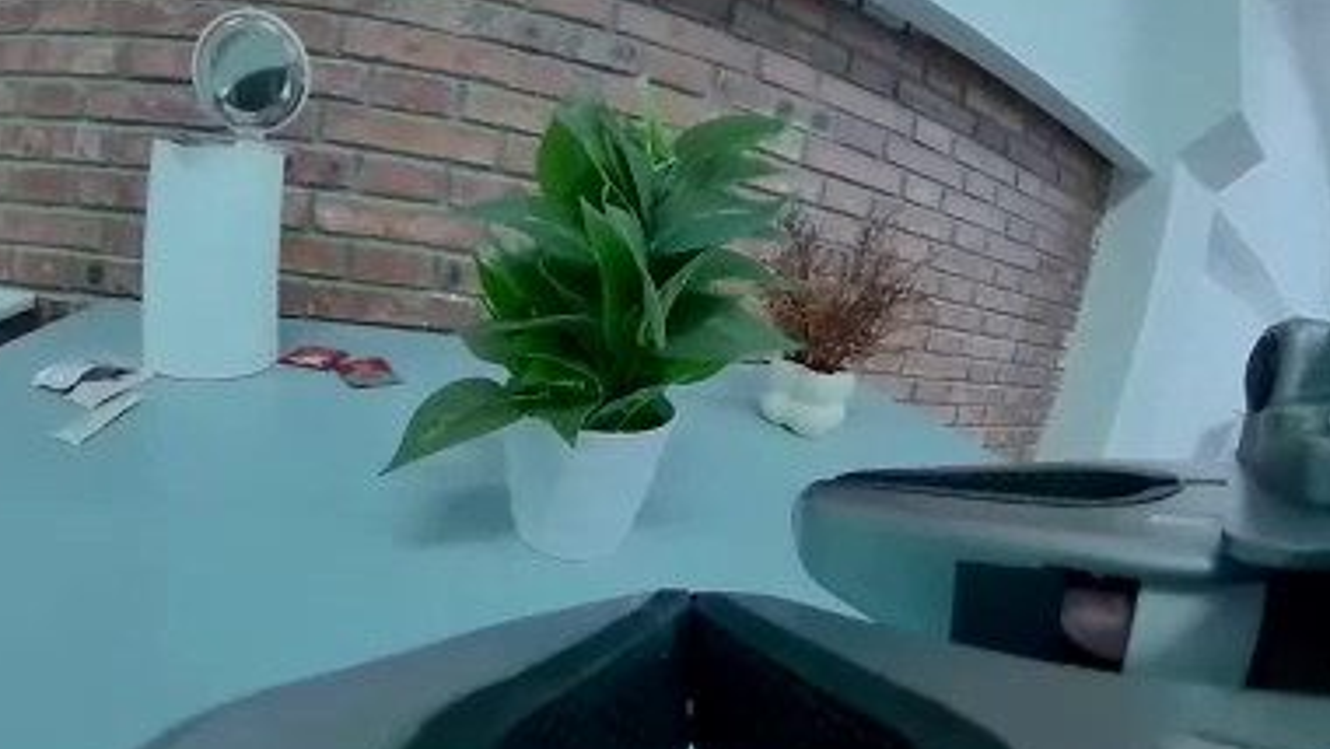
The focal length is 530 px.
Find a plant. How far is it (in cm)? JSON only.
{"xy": [614, 278], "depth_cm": 22.9}
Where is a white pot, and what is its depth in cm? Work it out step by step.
Location: (575, 502)
Edge pixels: (511, 488), (644, 492)
Size in pixels = sqrt((644 - 511)^2 + (492 - 488)^2) = 133 px
Real size ≈ 7.7 cm
Depth = focal length * real size / size in pixels = 530 * 7.7 / 133 = 30.7 cm
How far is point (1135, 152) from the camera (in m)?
1.05
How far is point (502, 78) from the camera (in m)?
0.64
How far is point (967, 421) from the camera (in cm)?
120.6
